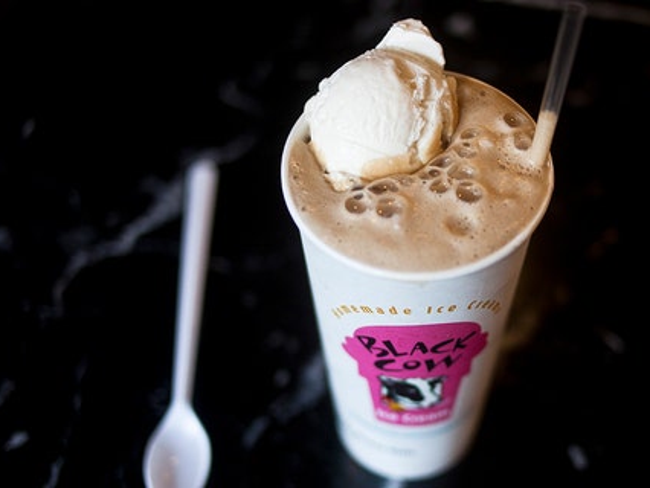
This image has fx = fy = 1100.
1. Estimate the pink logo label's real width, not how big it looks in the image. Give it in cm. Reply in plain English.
To fit around the pink logo label, the fingers should spread 4.4 cm.
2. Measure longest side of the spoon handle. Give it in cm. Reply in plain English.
Lengthwise, the spoon handle comes in at around 10.7 cm.
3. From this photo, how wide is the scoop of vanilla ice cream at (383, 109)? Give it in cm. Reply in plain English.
The width of the scoop of vanilla ice cream at (383, 109) is 5.5 cm.
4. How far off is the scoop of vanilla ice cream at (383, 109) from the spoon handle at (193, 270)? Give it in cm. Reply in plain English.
The segment joining the spoon handle at (193, 270) and the scoop of vanilla ice cream at (383, 109) has a length of 17.7 cm.
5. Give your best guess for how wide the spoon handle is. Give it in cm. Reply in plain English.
From the image, the width of the spoon handle is estimated at 1.0 cm.
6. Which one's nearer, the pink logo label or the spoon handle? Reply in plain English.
Of the pink logo label and the spoon handle, the camera is closer to the pink logo label.
